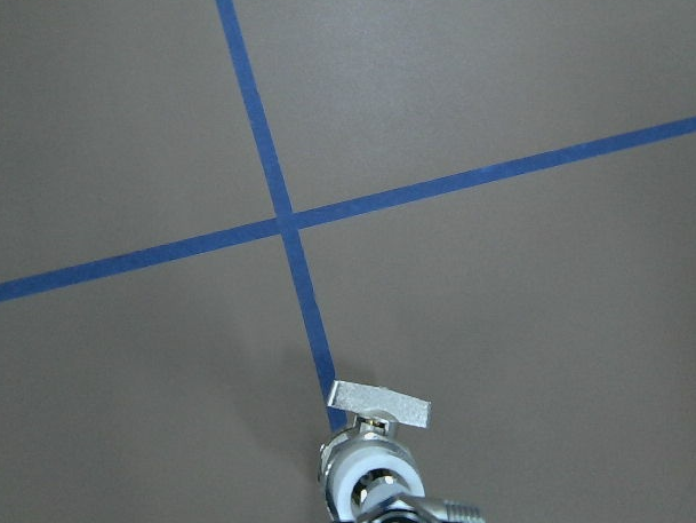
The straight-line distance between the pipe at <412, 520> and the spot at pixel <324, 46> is 27.8 centimetres.
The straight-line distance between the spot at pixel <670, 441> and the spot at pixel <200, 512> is 26.9 centimetres.
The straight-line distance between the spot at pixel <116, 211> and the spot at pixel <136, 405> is 10.9 centimetres.
